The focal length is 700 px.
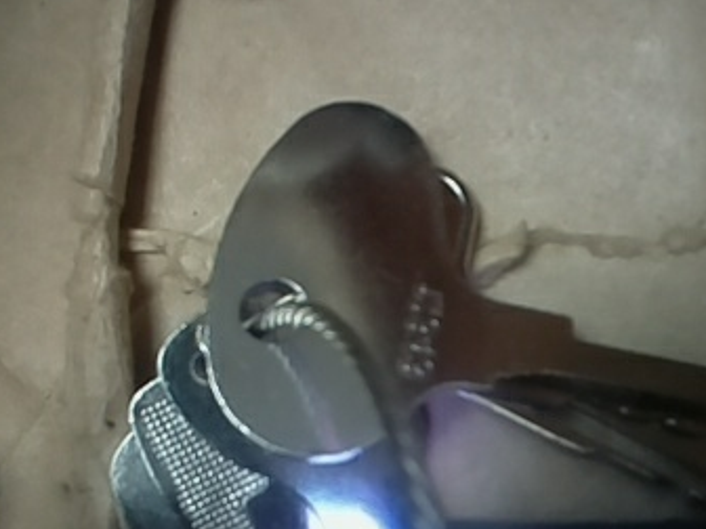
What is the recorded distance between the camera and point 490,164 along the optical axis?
67 millimetres

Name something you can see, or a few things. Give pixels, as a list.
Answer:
- silver keys (358,320)

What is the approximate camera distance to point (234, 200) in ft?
0.24

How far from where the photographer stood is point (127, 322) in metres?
0.07

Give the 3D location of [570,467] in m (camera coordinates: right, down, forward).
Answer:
(0.021, 0.020, 0.066)

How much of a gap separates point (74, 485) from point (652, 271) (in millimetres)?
61

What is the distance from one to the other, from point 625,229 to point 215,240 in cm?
4.0

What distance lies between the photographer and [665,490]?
0.06 metres

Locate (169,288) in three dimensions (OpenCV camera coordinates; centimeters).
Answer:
(-1.9, 0.2, 7.2)

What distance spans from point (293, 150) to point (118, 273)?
22 millimetres

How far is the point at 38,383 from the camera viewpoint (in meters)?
0.07

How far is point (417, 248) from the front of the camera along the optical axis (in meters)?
0.07

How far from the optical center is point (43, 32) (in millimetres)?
78

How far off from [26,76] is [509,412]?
0.06m

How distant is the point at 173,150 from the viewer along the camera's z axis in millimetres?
74
